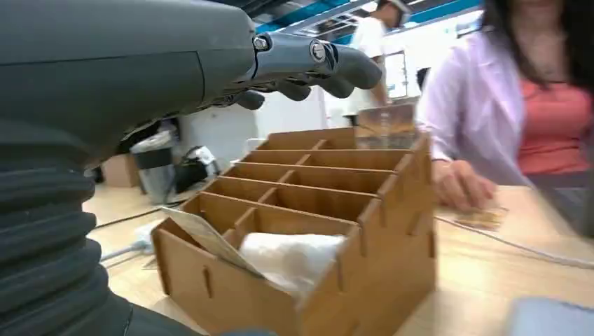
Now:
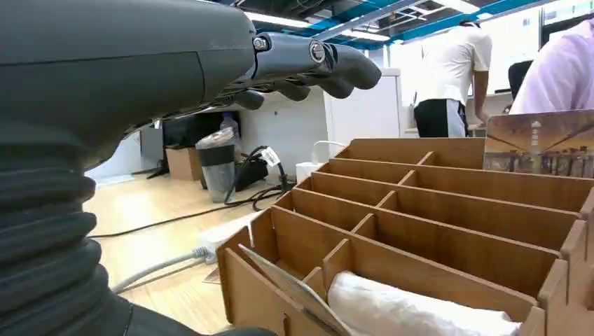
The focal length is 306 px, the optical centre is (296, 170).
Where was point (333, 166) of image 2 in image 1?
[254, 156]
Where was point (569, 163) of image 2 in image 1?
[405, 142]
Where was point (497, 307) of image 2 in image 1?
[339, 233]
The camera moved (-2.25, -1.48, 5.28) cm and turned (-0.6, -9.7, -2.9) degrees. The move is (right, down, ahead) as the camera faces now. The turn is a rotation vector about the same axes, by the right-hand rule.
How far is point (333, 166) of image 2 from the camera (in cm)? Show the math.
In image 1: (254, 156)
Lens distortion: small
Without the rotation = (254, 156) rotated by (0.6, 9.7, 2.9) degrees = (307, 152)
Parallax in x = 307 - 333 = -26 px
Pixels from centre = 307 - 296 = 11 px
Depth = (focal length * move right - pixels from centre * move ahead) / parallax = (306 * (-2.25) - 11 * 5.28) / (-26) = (-688.5 - 58.08) / (-26) = -746.58 / (-26) = 28.7 cm
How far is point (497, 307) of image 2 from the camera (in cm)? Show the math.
In image 1: (339, 233)
Lens distortion: small
Without the rotation = (339, 233) rotated by (0.6, 9.7, 2.9) degrees = (390, 236)
Parallax in x = 390 - 497 = -107 px
Pixels from centre = 390 - 296 = 94 px
Depth = (focal length * move right - pixels from centre * move ahead) / parallax = (306 * (-2.25) - 94 * 5.28) / (-107) = (-688.5 - 496.32) / (-107) = -1184.82 / (-107) = 11.1 cm
